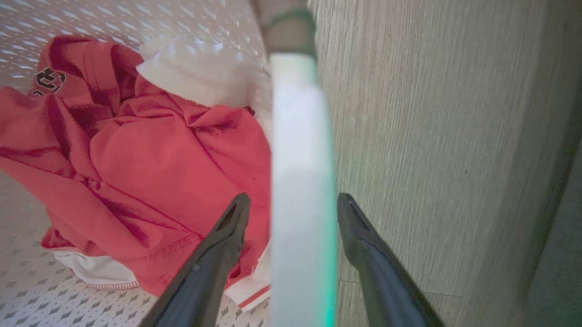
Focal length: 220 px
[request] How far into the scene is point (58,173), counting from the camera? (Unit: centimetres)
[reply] Maybe 18.5 cm.
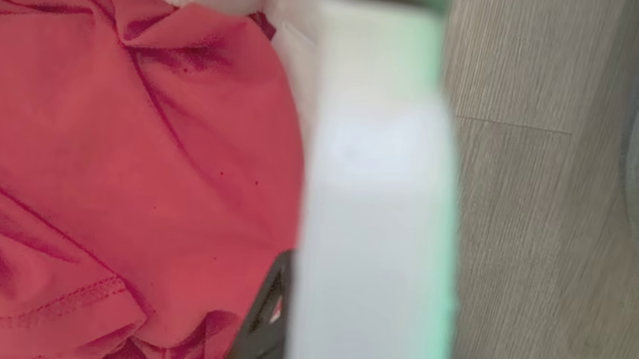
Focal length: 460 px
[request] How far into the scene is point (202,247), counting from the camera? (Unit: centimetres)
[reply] Maybe 19.7 cm.
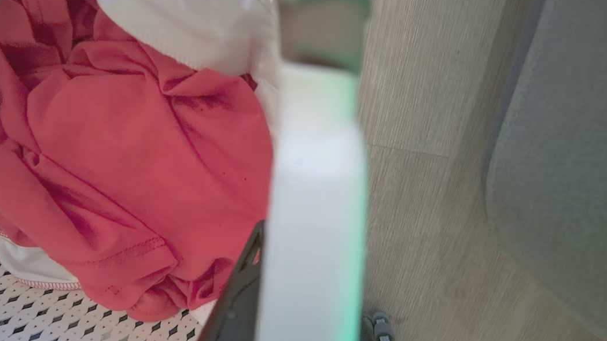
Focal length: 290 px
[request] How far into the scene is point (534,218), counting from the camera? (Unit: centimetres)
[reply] Maybe 18.4 cm.
